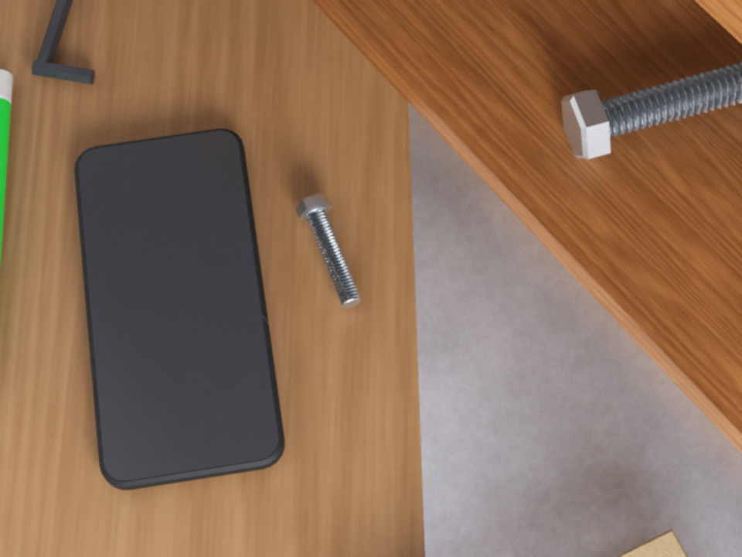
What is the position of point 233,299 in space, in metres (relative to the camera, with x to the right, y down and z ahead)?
(-0.053, 0.008, 0.539)

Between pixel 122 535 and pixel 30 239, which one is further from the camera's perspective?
pixel 30 239

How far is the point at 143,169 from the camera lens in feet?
1.842

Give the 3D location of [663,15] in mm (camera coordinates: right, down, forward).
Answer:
(121, -108, 579)

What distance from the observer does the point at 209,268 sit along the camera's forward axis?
54.5 cm

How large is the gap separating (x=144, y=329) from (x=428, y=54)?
16.1cm

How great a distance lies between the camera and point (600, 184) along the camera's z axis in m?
0.550

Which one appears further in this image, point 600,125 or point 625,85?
point 625,85

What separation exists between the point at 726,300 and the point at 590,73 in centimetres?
10.9

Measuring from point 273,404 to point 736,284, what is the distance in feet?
0.596

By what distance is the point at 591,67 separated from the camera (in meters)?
0.570

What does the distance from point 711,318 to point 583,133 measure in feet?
0.278

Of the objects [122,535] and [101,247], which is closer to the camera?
[122,535]

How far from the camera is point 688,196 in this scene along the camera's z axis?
54.7cm

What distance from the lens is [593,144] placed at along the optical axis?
1.760 feet

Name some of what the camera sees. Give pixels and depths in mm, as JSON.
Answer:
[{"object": "phone", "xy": [176, 311], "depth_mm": 538}]

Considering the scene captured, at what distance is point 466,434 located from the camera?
1.726ft

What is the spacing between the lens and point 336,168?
570mm
